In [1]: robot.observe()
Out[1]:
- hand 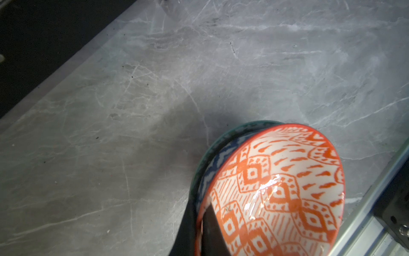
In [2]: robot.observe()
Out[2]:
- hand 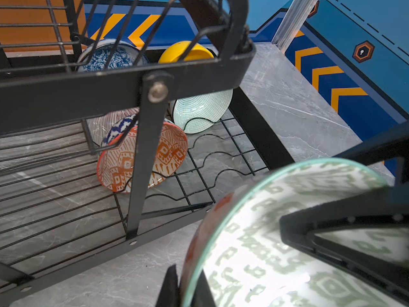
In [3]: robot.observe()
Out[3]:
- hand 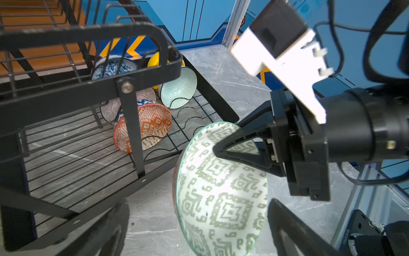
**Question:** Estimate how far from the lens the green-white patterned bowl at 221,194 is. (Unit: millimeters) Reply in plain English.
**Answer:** Depth: 179 mm.

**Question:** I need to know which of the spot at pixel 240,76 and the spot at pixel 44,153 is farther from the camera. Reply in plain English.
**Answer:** Probably the spot at pixel 240,76.

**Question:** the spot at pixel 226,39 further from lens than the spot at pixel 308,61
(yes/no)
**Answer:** Yes.

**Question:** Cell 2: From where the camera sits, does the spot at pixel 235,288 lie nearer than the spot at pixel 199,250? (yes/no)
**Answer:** No.

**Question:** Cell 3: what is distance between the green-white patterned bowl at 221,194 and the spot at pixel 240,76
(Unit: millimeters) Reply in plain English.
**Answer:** It comes to 528 mm.

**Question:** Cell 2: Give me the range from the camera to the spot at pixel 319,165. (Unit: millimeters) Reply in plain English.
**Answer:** Somewhere near 105 mm.

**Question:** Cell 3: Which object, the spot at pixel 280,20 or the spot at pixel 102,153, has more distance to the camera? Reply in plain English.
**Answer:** The spot at pixel 102,153 is farther.

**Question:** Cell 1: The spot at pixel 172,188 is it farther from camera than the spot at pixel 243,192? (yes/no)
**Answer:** Yes.

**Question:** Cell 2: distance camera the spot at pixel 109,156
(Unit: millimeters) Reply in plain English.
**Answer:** Looks like 273 mm.

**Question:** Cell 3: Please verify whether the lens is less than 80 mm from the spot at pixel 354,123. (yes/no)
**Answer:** No.

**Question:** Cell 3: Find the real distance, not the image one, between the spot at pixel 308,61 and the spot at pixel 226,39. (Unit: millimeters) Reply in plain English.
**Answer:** I get 733 mm.

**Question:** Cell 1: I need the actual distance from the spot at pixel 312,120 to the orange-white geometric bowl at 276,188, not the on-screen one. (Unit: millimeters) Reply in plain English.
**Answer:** It comes to 98 mm.

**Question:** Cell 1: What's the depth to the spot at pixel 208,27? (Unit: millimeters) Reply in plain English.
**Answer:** Maybe 164 mm.

